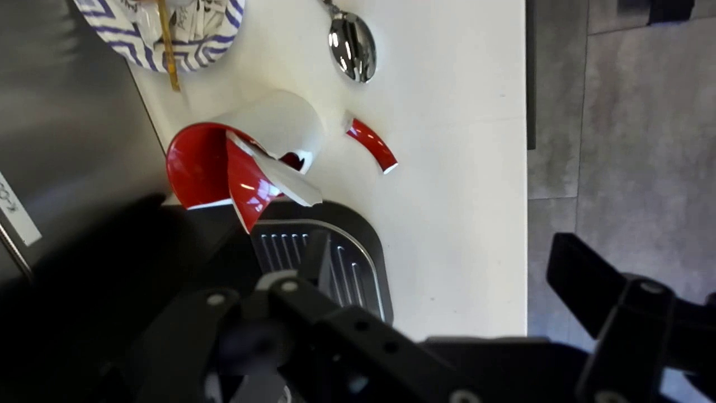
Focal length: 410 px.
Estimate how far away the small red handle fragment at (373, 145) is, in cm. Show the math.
Real span ≈ 5.3 cm
Edge pixels: (351, 123), (394, 167)
Span in the image = √((394 − 351)² + (167 − 123)²) = 62 px
Distance from the camera = focal length × real span ÷ span in the image = 410 × 5.3 ÷ 62 = 35.0 cm
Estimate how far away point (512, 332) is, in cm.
42.8
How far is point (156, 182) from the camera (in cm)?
42.1
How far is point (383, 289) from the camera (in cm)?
41.2
